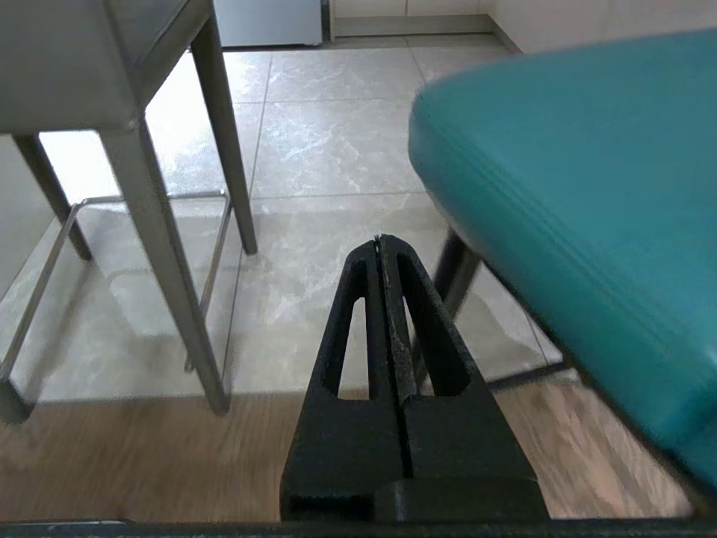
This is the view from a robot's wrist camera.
Input: What's the range from the camera to the grey stool at (x=10, y=68)?
(1) 0.400 meters
(2) 1.508 meters
(3) 2.927 meters
(4) 0.777 meters
Output: 1
Input: How far is the teal stool at (x=615, y=195) from me, looking through this camera?
(1) 0.420 meters
(2) 0.075 meters
(3) 0.236 meters
(4) 0.133 meters
Output: 3
Input: Report the depth value at the surface at (x=405, y=79).
(1) 0.816 meters
(2) 1.812 meters
(3) 1.216 meters
Output: 2
Input: Of the surface at (x=490, y=308) and the surface at (x=225, y=422), which lies nearer to the camera?
(1) the surface at (x=490, y=308)
(2) the surface at (x=225, y=422)
Output: 2
Input: the surface at (x=356, y=232) vs the surface at (x=68, y=486), which is further away
(1) the surface at (x=356, y=232)
(2) the surface at (x=68, y=486)
Output: 1
Input: From where this photo was taken, how far away is the surface at (x=263, y=61)?
(1) 1.038 meters
(2) 1.940 meters
Output: 2
